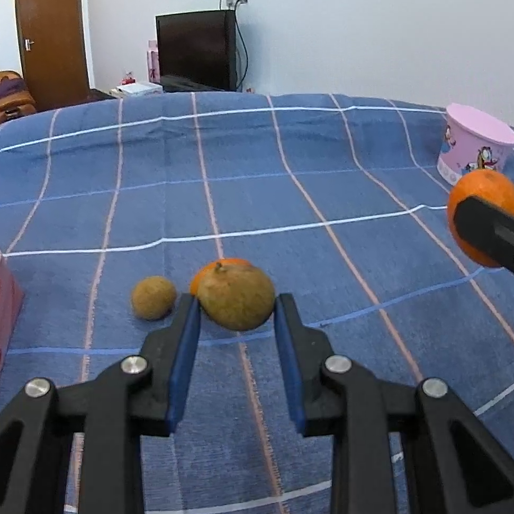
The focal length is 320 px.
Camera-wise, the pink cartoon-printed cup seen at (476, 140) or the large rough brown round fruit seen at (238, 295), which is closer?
large rough brown round fruit
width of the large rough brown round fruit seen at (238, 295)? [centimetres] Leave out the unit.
2.8
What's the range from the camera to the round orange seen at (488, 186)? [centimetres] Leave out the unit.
10.3
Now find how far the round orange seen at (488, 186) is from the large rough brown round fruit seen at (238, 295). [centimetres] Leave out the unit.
11.1
